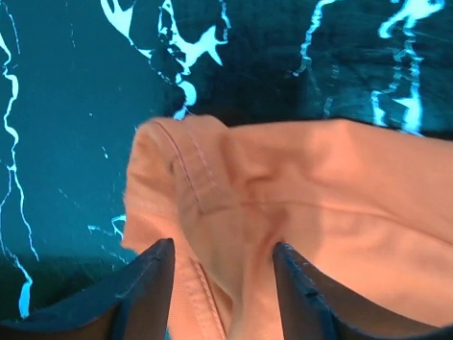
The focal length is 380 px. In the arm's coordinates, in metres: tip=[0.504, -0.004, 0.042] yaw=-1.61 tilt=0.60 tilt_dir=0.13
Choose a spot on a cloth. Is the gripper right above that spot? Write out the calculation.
Cloth: at (420, 223)
Where the gripper would land: (224, 250)
Offset right in the picture ≈ 0.078 m
Offset up in the picture ≈ 0.012 m
Picture right, in the arm's axes = (cos(yaw), sin(yaw)) = (cos(-1.61), sin(-1.61)) = (-0.039, -0.999)
Picture up, in the arm's axes = (-sin(yaw), cos(yaw)) = (0.999, -0.039)
Move = offset right · picture right + offset up · picture up = 0.078 · (-0.039, -0.999) + 0.012 · (0.999, -0.039) = (0.009, -0.078) m
Target = tip + move = (0.504, -0.004) + (0.009, -0.078) = (0.513, -0.082) m
Length of the move = √(0.009² + (-0.078)²) = 0.079 m
Lined up (within 0.02 m)? 0.079 ≥ 0.02, so no
